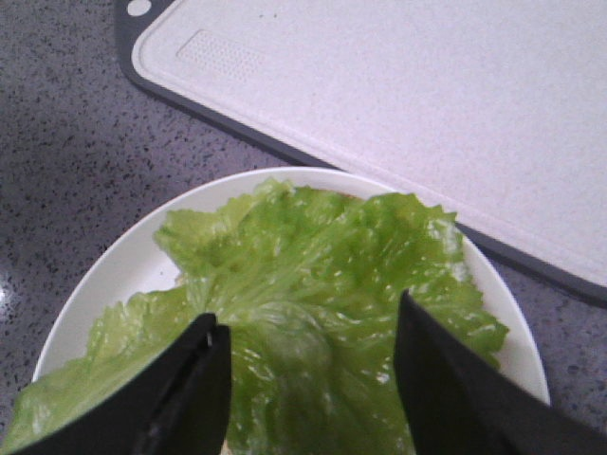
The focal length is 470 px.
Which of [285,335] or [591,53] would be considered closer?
[285,335]

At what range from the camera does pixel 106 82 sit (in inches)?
11.15

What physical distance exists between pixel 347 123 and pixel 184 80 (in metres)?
0.099

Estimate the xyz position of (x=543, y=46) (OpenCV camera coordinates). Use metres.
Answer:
(0.127, -0.088, 0.246)

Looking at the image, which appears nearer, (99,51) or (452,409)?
(452,409)

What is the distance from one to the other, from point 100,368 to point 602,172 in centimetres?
21.7

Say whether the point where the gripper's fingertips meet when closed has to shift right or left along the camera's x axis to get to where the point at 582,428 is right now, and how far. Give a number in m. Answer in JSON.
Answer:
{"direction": "right", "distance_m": 0.036}

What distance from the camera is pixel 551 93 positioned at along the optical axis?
231 mm

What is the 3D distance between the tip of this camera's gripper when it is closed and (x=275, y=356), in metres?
0.040

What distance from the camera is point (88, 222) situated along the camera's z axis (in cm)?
23.7

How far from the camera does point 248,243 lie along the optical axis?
18.3 cm

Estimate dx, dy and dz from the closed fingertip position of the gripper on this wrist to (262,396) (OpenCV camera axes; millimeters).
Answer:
(-15, 25, 33)

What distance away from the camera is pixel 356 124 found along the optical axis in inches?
9.34

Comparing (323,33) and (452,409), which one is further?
(323,33)

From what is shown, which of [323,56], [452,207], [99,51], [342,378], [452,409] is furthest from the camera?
[99,51]

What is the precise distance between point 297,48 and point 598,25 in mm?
161

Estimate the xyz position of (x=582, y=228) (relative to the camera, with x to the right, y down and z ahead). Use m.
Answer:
(0.118, 0.005, 0.196)

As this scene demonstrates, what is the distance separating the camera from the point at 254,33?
0.915 feet

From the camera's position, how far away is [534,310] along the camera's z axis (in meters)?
0.190

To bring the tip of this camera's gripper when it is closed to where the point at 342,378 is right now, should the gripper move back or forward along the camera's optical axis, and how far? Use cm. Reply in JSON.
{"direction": "forward", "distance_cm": 3.3}

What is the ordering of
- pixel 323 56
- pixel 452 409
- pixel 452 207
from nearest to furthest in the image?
pixel 452 409 → pixel 452 207 → pixel 323 56

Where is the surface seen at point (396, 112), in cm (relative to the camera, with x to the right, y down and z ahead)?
(4.9, -5.3, 23.8)

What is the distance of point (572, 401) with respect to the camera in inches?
6.80

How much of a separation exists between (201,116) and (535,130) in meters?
0.169

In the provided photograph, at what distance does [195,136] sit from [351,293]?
139mm

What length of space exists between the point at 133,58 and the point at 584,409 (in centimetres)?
28.3

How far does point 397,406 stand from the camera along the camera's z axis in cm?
14.7
